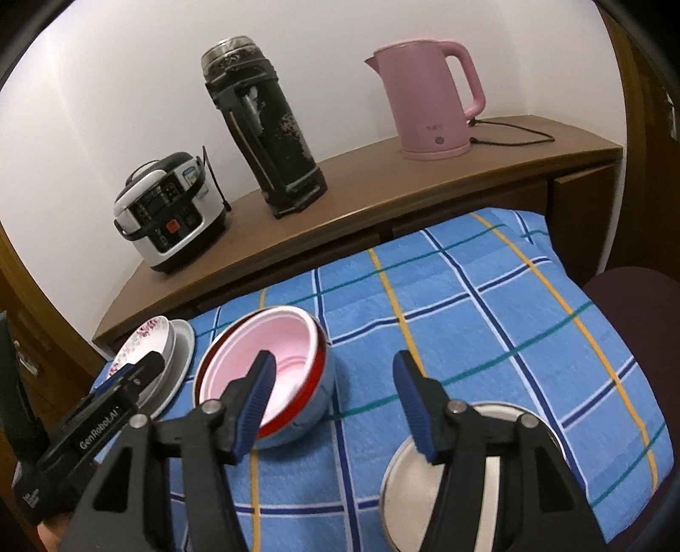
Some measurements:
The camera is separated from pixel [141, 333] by 35 cm.
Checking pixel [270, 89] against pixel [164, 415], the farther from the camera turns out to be pixel [270, 89].
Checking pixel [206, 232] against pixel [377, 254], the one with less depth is pixel [377, 254].
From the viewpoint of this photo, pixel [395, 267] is 30 cm away.
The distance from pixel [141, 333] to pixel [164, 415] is 17 cm.
